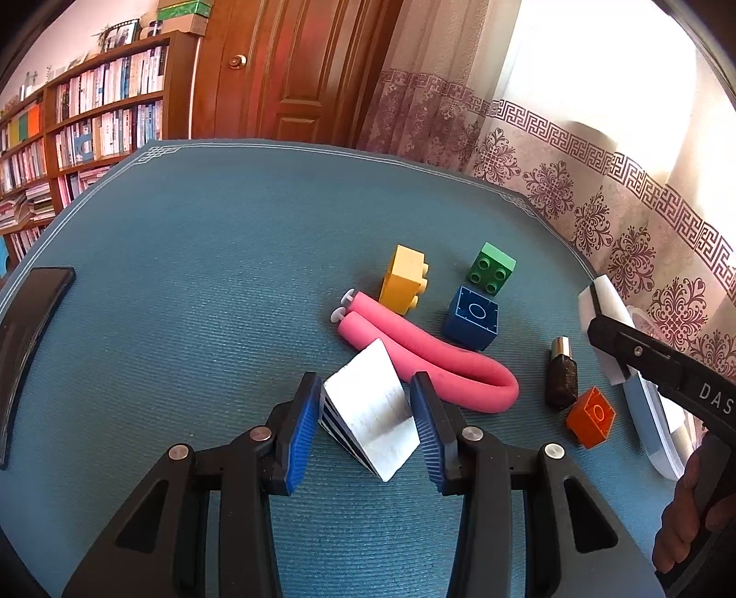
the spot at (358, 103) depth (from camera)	1018 mm.
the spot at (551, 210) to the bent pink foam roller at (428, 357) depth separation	330 mm.
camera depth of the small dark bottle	153 mm.
